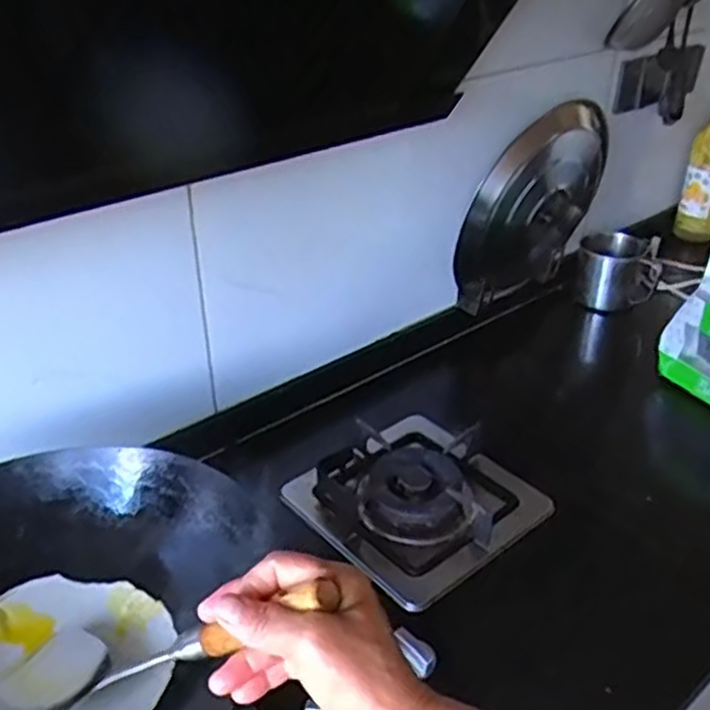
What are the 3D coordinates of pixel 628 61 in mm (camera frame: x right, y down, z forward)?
(415, -445, 1140)

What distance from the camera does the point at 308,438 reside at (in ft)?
4.239

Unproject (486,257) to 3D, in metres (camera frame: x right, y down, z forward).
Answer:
(0.202, -0.149, 1.153)

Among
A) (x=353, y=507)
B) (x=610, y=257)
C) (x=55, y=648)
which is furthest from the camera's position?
(x=610, y=257)

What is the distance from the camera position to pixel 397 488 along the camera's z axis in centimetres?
86.8

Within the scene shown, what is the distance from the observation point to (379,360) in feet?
3.948

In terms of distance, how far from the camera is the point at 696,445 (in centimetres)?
111.0

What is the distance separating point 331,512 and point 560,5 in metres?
0.911

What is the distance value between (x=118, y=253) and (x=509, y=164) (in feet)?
1.868

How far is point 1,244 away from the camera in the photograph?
2.383 ft

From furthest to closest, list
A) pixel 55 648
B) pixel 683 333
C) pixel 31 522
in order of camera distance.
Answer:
1. pixel 683 333
2. pixel 31 522
3. pixel 55 648

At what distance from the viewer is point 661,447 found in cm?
120.7

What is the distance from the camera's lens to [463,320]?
3.985 feet

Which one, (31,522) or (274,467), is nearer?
(31,522)

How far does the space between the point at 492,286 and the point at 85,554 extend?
0.745m

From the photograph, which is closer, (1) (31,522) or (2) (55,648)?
(2) (55,648)

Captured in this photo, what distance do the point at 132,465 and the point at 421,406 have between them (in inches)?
29.32

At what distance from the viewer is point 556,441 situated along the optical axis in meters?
1.413

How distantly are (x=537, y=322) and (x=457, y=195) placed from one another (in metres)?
0.363

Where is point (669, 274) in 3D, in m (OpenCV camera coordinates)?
(0.572, -0.147, 1.367)

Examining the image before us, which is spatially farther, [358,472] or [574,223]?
[574,223]

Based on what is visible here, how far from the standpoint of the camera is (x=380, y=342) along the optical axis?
1159mm

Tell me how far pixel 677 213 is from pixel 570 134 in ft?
1.722
